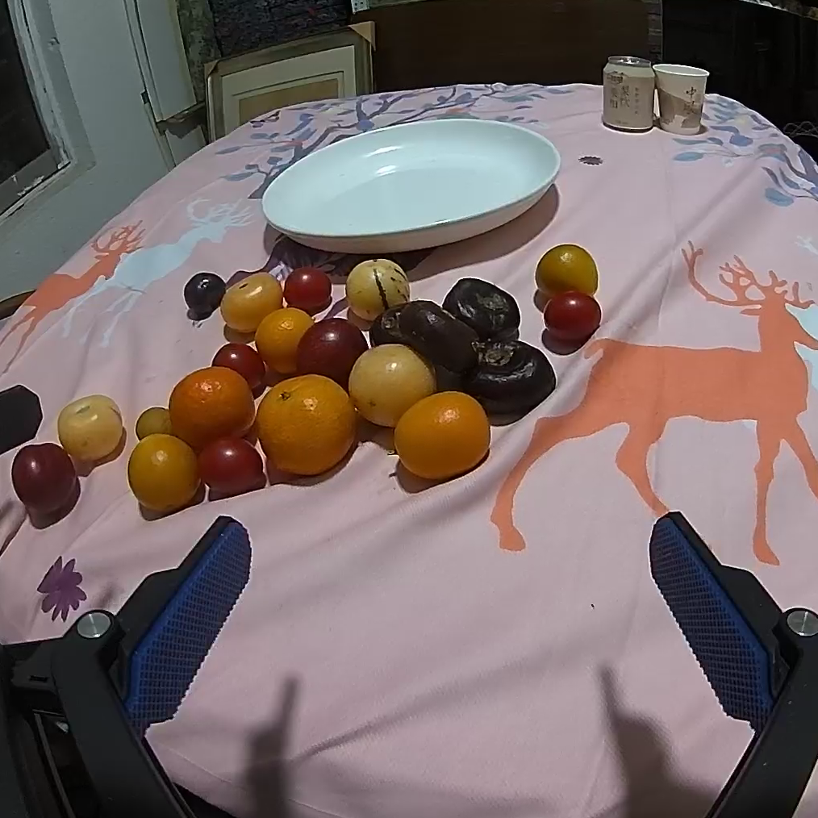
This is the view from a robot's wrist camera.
Determine if the white plate @ (420,185) sits right or left of the paper cup in the picture.
Answer:
Left
The white plate @ (420,185) is fixed in place. Closer to the camera or farther from it: which way does the orange @ (304,414) have to go to reach it?
Answer:
Farther
Horizontal direction for moving the orange @ (304,414) to the paper cup? (left/right)
Answer:
Right
Imagine sliding the can @ (627,75) to where the orange @ (304,414) is: how far left/right, up/down and forward/back does it go, by the camera's axes? Give it in centimeters.
Answer:
Left 26.6 centimeters; down 37.1 centimeters; back 27.5 centimeters
Looking at the gripper camera image, is the orange @ (304,414) narrower than 6 centimeters? Yes or no?
Answer:
Yes
The orange @ (304,414) is fixed in place. Closer to the camera or farther from it: which way does the paper cup have to go to reach it?
Answer:
Closer
